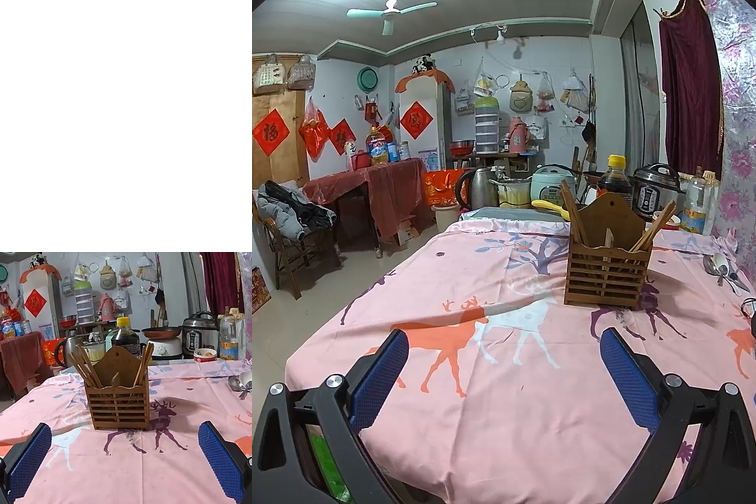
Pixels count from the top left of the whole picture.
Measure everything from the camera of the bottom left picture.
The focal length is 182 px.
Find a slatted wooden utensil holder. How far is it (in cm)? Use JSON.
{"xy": [118, 402], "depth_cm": 42.0}
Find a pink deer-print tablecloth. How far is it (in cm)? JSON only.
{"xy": [125, 493], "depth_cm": 25.3}
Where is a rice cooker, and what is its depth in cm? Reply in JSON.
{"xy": [201, 334], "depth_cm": 96.8}
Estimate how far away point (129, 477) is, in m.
0.285
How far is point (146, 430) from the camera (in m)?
0.413
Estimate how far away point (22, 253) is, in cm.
221.5
